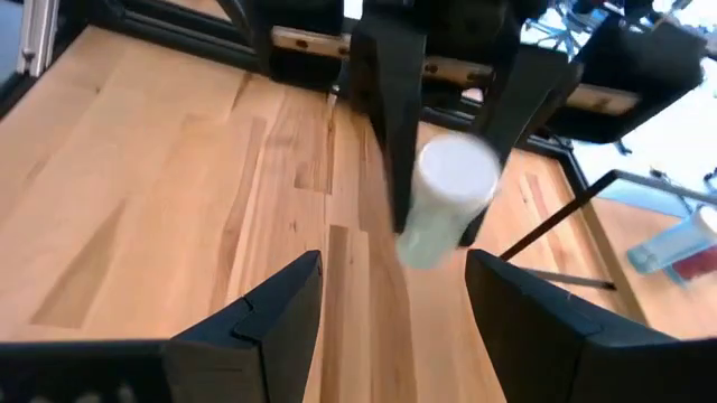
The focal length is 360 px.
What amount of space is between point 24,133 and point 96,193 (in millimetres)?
92

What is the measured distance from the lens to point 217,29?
1.599 feet

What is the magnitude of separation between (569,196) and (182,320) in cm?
57.7

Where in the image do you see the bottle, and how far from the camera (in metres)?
(449,202), 0.107 metres

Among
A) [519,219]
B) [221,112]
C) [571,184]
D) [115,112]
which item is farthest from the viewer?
[571,184]

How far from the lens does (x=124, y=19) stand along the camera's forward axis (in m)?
0.440

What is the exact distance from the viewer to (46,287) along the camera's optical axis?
268 mm

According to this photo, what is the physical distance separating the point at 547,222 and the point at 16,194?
48.0 cm

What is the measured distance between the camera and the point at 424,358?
342mm

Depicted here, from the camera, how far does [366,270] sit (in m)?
0.377

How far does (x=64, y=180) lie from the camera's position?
0.318 m

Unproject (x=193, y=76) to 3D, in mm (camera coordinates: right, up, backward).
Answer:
(-216, 156, -450)

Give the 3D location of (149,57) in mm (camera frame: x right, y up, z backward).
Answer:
(-267, 178, -442)

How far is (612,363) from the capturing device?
52 mm

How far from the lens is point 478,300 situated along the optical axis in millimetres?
96

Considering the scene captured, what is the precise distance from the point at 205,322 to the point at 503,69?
0.141 metres

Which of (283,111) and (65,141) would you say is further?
(283,111)

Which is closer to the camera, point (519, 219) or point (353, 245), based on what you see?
point (353, 245)
